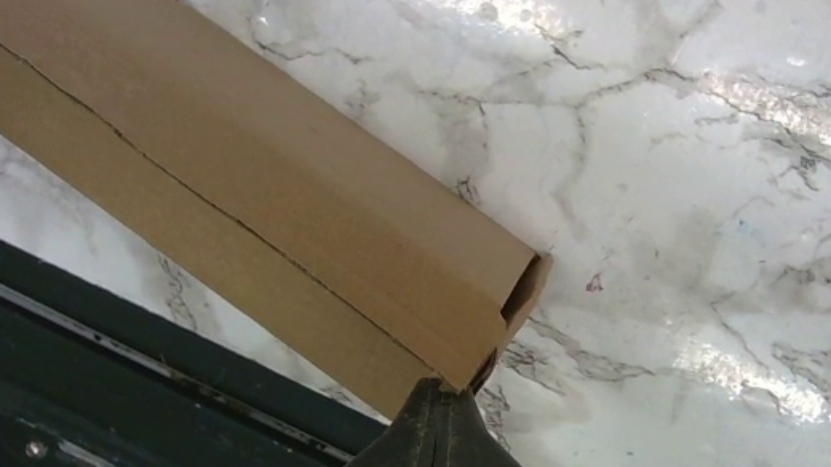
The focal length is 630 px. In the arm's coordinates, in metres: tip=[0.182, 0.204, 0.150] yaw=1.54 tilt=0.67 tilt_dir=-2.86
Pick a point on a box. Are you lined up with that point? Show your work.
Box: pixel (246, 179)
Going straight down, the gripper lands at: (528, 283)
Error right in the picture: about -0.058 m
Error up in the picture: about 0.049 m
Picture right, in the arm's axes = (cos(yaw), sin(yaw)) = (cos(1.54), sin(1.54)) = (0.031, 1.000)
Picture up, in the arm's axes = (-sin(yaw), cos(yaw)) = (-1.000, 0.031)
Move = error right * picture right + error up * picture up = -0.058 * (0.031, 1.000) + 0.049 * (-1.000, 0.031) = (-0.051, -0.056) m
New position = tip + move = (0.182, 0.204) + (-0.051, -0.056) = (0.131, 0.148) m
Distance to move = sqrt((-0.051)^2 + (-0.056)^2) = 0.076 m
Lined up (within 0.02 m)? 0.076 >= 0.02, so no
